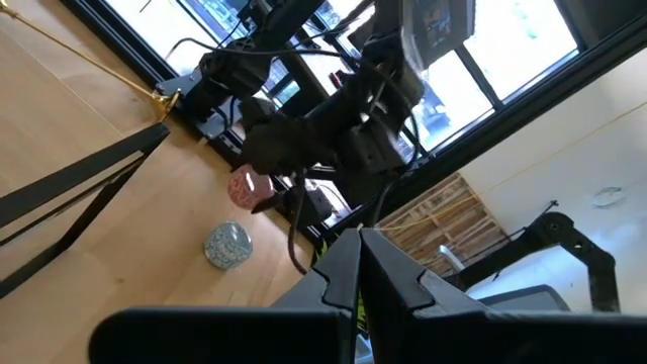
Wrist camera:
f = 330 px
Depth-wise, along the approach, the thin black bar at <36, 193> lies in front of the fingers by 43 millimeters.
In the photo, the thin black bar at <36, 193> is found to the left of the gripper.
